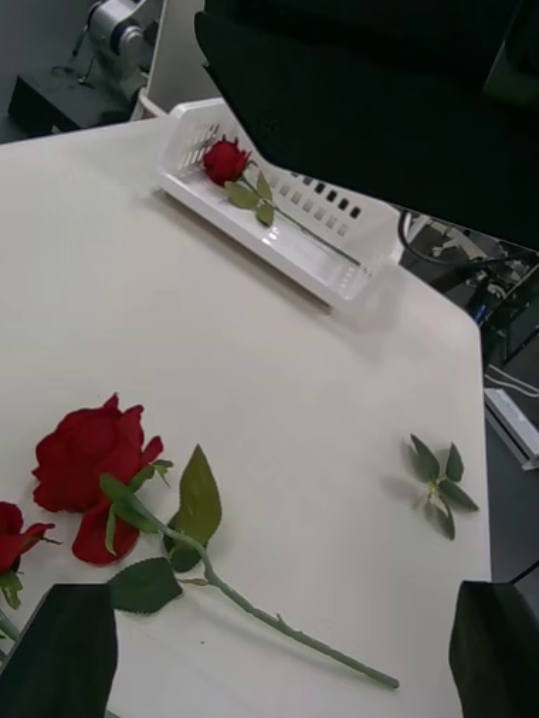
From where the picture was taken, pixel [342, 304] is about 76 cm away.
Seen from the camera, pixel [258, 527] lies at a depth of 46 cm.
The segment joining pixel [342, 304] and pixel [457, 246] has a length of 357 cm.
The depth at pixel [457, 246] is 401 cm.
Pixel [73, 233] is at a depth of 61 cm.
Measured point to point, pixel [514, 450] and pixel [270, 20] are 259 cm apart.
Behind pixel [270, 20], at a greater camera distance, sits pixel [514, 450], by 232 cm.
